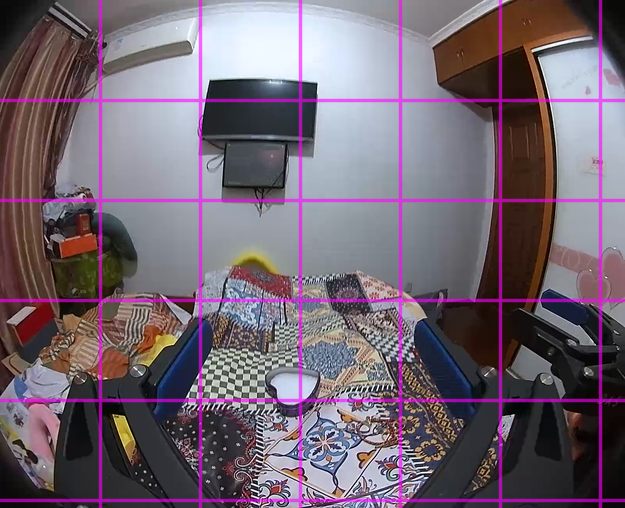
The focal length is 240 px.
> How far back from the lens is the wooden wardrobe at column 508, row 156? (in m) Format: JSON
{"value_m": 1.48}
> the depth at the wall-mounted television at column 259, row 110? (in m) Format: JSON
{"value_m": 1.30}
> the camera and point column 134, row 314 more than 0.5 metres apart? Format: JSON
{"value": true}
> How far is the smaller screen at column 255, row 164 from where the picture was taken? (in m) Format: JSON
{"value_m": 1.38}
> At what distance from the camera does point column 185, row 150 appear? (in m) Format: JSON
{"value_m": 1.33}
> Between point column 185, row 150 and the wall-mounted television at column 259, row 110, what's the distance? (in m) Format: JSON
{"value_m": 0.55}
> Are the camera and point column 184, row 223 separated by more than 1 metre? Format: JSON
{"value": true}
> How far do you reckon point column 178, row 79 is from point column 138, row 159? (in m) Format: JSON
{"value_m": 0.64}
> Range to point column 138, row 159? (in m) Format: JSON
{"value_m": 1.27}
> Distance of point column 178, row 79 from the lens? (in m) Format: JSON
{"value_m": 1.18}
